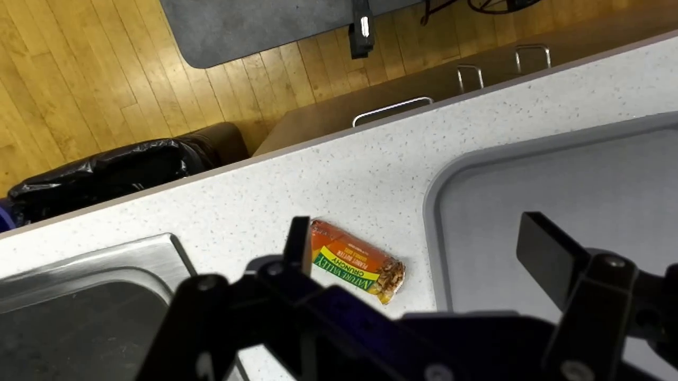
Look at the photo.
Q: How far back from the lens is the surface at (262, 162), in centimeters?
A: Somewhere near 38.1 cm.
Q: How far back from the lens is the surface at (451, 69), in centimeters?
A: Somewhere near 98.1 cm.
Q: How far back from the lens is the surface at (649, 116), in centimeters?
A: Somewhere near 36.7 cm.
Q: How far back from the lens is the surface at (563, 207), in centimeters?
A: Somewhere near 40.5 cm.
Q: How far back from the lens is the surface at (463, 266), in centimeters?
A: Somewhere near 42.3 cm.
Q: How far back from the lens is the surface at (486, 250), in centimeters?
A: Somewhere near 41.8 cm.
